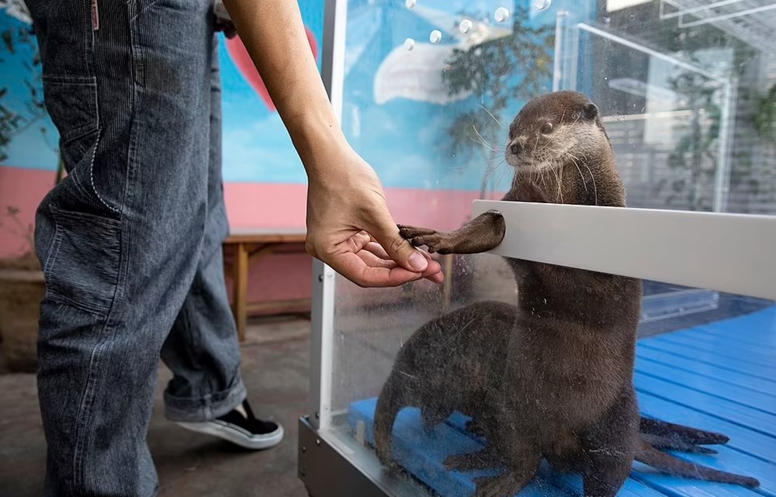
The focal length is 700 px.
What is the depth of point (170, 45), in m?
0.958
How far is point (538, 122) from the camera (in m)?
0.816
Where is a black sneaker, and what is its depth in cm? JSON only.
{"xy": [240, 429], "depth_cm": 151.1}
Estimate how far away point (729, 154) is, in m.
2.145
